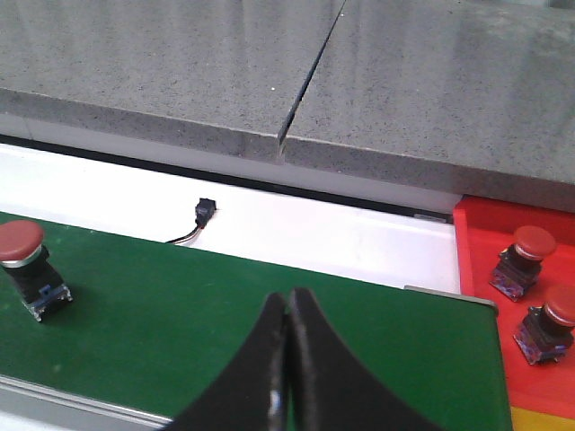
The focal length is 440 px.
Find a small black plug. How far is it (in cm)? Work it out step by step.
Position in the image: (207, 206)
Edge pixels: (197, 224), (209, 200)
Size in pixels = √((209 - 197)² + (224 - 200)²) = 27 px
True size ≈ 3.4 cm
Distance = focal length × true size / size in pixels = 440 × 3.4 / 27 = 55.4 cm
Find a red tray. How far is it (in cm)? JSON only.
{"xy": [486, 222], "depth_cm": 52.8}
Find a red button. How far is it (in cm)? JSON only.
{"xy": [21, 235], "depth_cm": 31.2}
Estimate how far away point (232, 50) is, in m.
0.674
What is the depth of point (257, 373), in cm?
7.5
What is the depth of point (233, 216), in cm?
54.2
